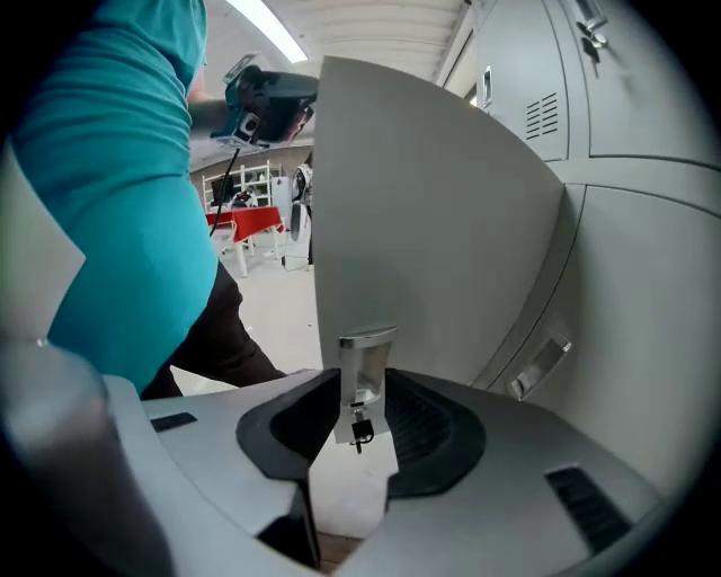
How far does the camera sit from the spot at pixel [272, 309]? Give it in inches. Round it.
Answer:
Close to 58 in.
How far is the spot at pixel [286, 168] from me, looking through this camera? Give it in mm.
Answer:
4287 mm, roughly.
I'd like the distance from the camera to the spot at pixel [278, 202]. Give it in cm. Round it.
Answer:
Close to 425 cm.
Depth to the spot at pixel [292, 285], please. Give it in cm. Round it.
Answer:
Estimated at 181 cm.
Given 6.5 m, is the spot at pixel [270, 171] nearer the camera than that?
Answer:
yes
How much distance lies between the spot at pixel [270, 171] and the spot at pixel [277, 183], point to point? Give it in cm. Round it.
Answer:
My estimate is 84 cm.
